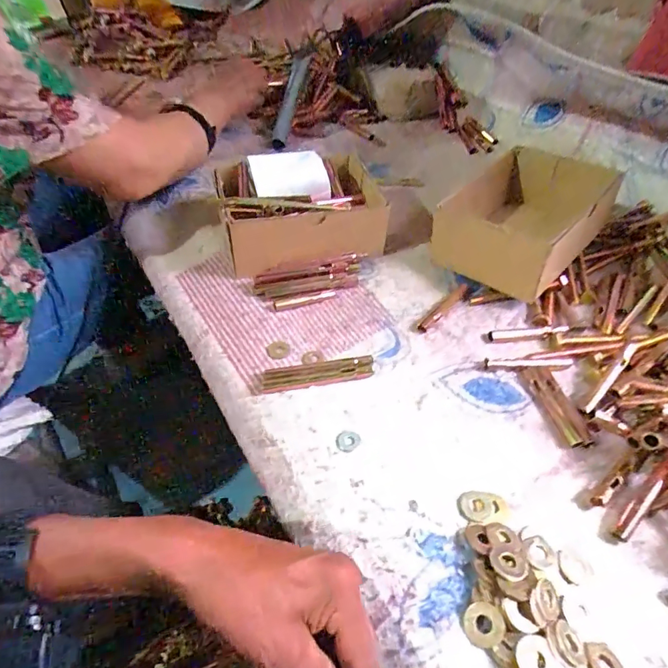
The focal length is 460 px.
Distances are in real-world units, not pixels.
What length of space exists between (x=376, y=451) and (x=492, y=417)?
11.4 centimetres

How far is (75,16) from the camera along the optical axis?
95.9cm

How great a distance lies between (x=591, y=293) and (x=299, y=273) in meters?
0.335

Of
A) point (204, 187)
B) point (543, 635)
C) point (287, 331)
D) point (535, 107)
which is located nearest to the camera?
point (543, 635)

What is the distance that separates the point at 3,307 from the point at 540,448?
0.592m

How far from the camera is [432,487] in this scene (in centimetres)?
36.0

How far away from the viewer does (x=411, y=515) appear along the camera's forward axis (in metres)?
0.344

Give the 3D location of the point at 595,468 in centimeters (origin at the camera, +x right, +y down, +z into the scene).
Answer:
(21.7, 11.2, 37.8)

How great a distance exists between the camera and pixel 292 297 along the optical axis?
48.5cm

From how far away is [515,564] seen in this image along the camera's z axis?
1.024ft

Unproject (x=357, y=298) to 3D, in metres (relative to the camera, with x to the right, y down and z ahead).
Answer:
(0.025, -0.039, 0.501)

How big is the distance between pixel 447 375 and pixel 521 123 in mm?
539

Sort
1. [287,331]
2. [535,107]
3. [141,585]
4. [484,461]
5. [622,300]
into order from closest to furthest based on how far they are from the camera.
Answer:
[141,585] → [484,461] → [287,331] → [622,300] → [535,107]

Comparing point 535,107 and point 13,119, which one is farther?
point 535,107

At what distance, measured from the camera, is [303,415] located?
40.2cm

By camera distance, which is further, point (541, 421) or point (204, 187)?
point (204, 187)

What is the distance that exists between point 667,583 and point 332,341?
323 millimetres

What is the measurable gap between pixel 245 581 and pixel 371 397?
20.7 centimetres

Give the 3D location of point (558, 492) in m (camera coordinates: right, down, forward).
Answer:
(0.179, 0.127, 0.364)

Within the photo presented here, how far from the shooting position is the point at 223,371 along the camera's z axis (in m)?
0.442

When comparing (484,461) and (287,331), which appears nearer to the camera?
(484,461)

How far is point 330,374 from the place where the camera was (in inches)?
16.78

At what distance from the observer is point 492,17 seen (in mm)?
695
